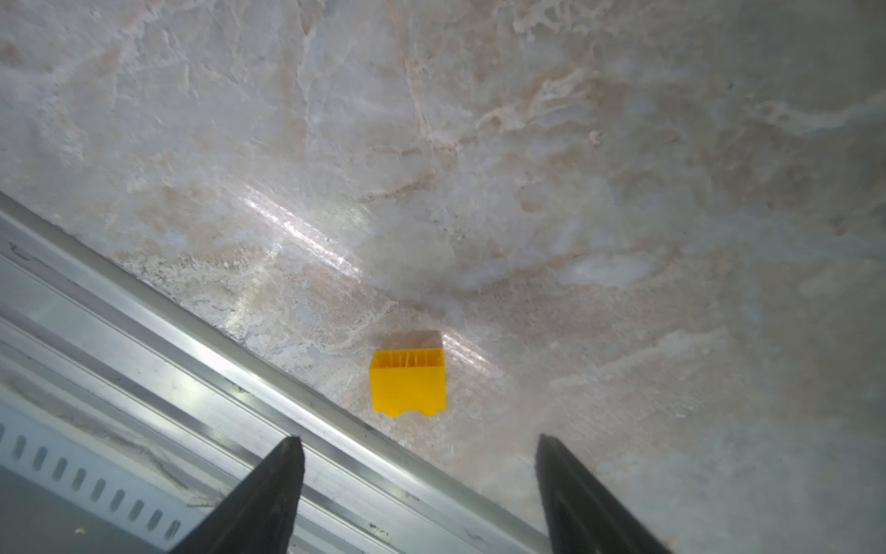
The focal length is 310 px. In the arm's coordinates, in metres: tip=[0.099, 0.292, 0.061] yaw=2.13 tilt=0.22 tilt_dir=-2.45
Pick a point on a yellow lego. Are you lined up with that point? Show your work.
Yellow lego: pixel (407, 374)
Spot straight below the gripper: (431, 384)
Error right in the image ≈ -0.010 m
Error up in the image ≈ 0.005 m
Image right, in the arm's axes = (cos(yaw), sin(yaw)) = (cos(2.13), sin(2.13)) = (-0.531, 0.848)
Image up, in the arm's axes = (-sin(yaw), cos(yaw)) = (-0.848, -0.531)
Move = error right × image right + error up × image up = -0.010 × (-0.531, 0.848) + 0.005 × (-0.848, -0.531) = (0.001, -0.011) m
Goal = tip + move = (0.099, 0.292) + (0.001, -0.011) = (0.100, 0.281) m
Distance to move = √(0.001² + (-0.011)²) = 0.011 m
Lined up (within 0.02 m)? 0.011 < 0.02, so yes
